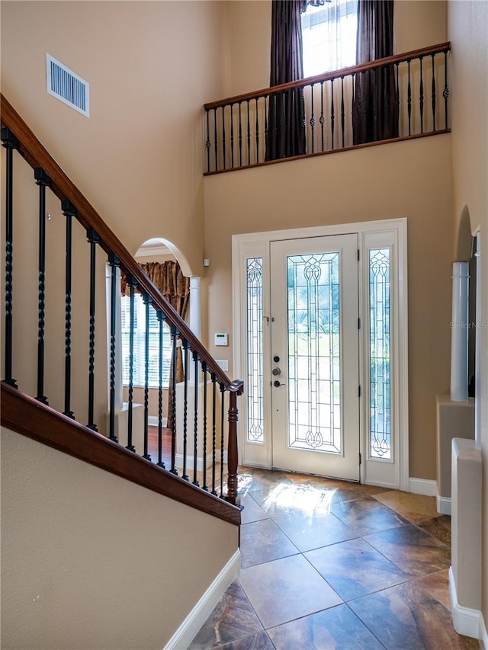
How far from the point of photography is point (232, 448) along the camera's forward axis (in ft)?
8.14

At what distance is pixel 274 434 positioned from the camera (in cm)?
400

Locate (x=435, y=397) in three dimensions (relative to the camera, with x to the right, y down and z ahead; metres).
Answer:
(1.67, 0.63, 3.45)

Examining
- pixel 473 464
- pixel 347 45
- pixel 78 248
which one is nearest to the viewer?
pixel 473 464

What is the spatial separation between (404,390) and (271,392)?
1260 millimetres

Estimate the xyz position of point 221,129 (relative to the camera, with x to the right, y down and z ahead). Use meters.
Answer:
(-0.25, -2.21, 4.46)

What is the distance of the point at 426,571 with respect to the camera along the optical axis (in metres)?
2.43

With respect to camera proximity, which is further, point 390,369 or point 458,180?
point 390,369

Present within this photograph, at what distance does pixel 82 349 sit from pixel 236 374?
1.93 m

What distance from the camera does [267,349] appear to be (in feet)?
13.1

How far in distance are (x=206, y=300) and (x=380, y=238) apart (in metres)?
1.87

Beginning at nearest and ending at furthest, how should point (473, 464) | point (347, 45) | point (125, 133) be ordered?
point (473, 464), point (125, 133), point (347, 45)

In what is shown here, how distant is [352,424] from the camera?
3.70 m

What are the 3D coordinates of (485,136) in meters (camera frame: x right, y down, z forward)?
(1.11, -0.87, 1.82)

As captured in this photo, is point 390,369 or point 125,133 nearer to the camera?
point 125,133

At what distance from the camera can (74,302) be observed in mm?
2443

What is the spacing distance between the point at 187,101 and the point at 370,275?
246cm

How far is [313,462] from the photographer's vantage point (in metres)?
3.87

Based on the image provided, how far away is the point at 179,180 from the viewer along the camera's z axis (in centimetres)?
376

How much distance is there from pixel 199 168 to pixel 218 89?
112cm

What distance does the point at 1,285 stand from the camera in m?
1.90

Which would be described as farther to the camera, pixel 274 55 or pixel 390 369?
pixel 274 55

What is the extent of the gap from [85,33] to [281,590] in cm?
369
